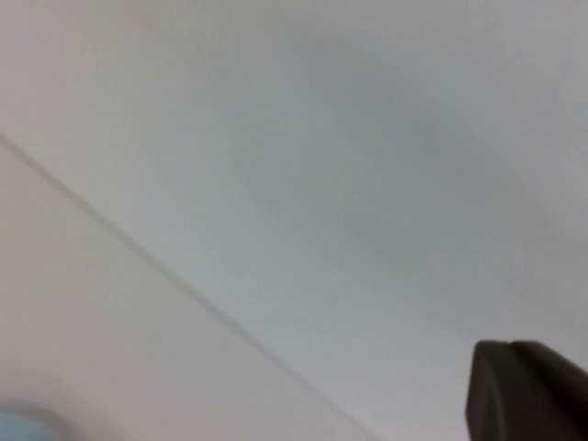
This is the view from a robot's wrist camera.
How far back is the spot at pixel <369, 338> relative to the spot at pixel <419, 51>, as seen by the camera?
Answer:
~5.0 in
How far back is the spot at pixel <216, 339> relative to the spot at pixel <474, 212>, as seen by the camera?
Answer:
~5.8 in
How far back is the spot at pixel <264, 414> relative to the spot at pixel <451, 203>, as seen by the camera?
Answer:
~5.4 in
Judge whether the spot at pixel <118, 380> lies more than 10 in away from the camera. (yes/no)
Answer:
yes
